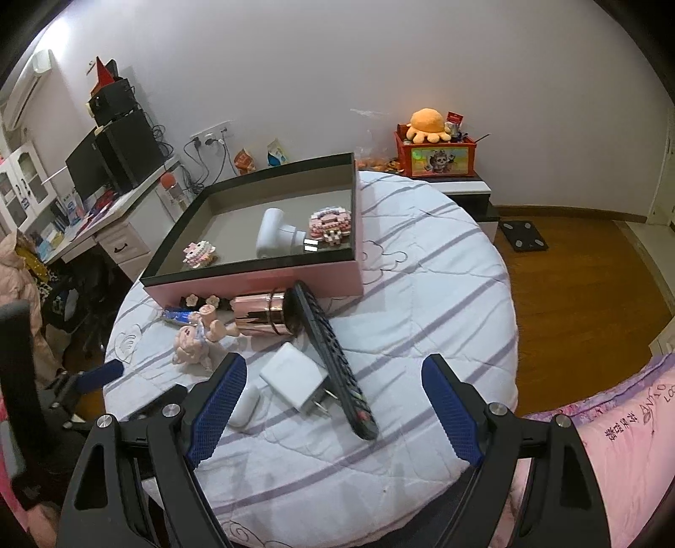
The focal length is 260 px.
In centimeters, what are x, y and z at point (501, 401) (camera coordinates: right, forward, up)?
(13.4, 16.0, -9.0)

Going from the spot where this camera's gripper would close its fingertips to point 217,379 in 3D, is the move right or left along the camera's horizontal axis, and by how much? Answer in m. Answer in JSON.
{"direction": "left", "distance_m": 0.045}

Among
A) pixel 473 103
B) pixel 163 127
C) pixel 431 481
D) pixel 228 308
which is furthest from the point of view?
pixel 163 127

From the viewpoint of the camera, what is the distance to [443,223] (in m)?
0.298

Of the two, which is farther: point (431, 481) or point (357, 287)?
point (357, 287)

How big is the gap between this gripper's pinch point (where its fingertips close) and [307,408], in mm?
78

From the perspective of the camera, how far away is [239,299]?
23.3 cm

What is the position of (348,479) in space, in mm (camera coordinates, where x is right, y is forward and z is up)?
(12, 147, -134)

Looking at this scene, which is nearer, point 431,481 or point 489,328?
point 431,481

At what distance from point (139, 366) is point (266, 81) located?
3.922 feet

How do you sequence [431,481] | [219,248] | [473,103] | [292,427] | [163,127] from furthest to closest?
[163,127], [473,103], [219,248], [292,427], [431,481]

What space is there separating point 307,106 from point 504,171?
1.084 m

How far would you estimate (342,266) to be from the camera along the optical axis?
0.756 feet

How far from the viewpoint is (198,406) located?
0.237ft

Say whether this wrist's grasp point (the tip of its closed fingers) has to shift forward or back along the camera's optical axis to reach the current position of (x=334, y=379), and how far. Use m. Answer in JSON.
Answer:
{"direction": "forward", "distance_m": 0.039}

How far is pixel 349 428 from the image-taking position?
0.174m

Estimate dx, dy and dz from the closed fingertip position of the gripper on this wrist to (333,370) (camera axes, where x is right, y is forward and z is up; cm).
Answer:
(0.0, 4.3, -1.9)

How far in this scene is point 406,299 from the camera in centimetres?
24.0

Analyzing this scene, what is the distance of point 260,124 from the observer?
102.8 centimetres

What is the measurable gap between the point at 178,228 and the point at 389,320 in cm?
34.2

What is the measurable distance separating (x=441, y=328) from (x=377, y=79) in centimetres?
113.9

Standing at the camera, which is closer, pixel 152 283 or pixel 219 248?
pixel 152 283

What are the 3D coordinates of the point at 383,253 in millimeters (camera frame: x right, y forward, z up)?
(57, 287, 40)

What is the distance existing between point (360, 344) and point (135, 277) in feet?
4.435

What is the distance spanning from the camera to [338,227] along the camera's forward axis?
11.72 inches

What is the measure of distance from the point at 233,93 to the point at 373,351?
1.279m

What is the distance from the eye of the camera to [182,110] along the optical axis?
92.3 cm
